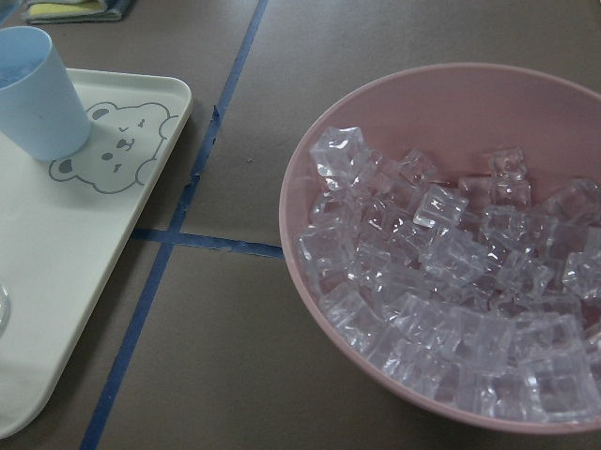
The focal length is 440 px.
Tell me the distance from the viewpoint to the spot at pixel (296, 352). Tell me briefly.
Around 274 millimetres.
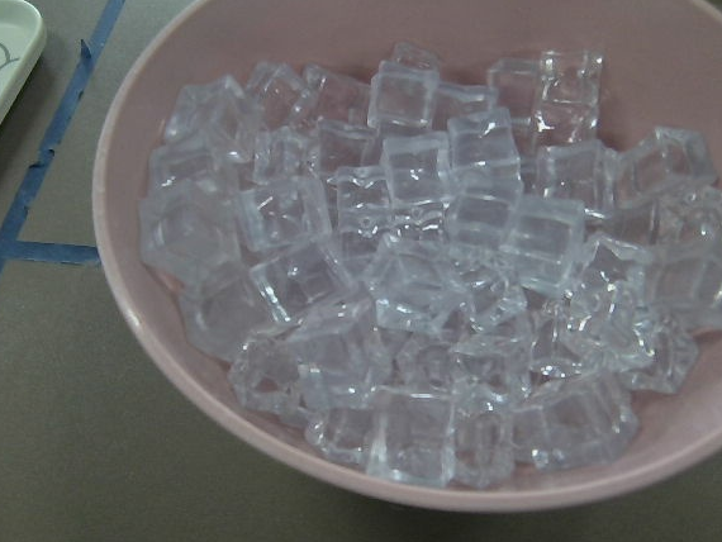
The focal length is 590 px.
Tell me the distance from the viewpoint to the spot at pixel (682, 108). Tell me briefly.
Around 207 millimetres.
